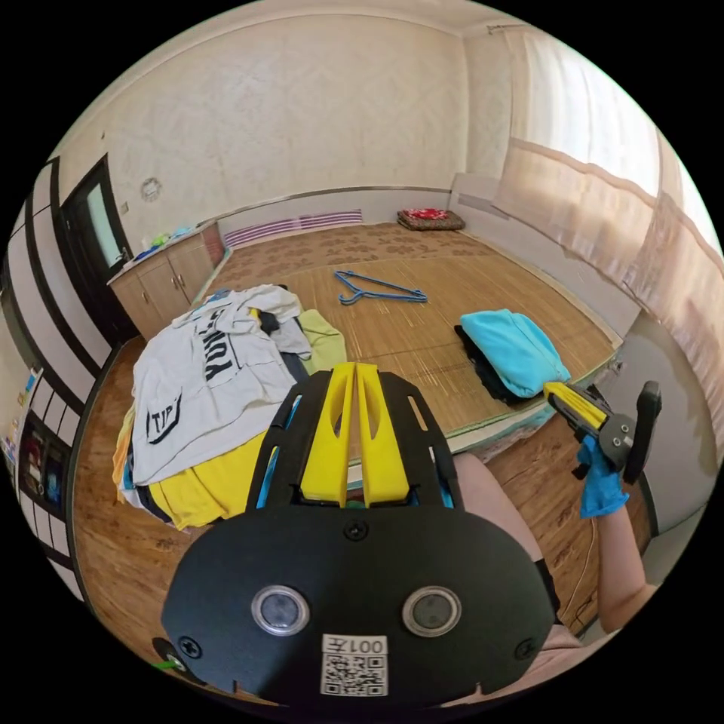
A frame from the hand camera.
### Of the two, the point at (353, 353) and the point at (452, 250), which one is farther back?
point at (452, 250)

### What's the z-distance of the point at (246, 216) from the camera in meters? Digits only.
1.35

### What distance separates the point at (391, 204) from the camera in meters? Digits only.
1.59

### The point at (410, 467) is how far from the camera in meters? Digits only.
0.07

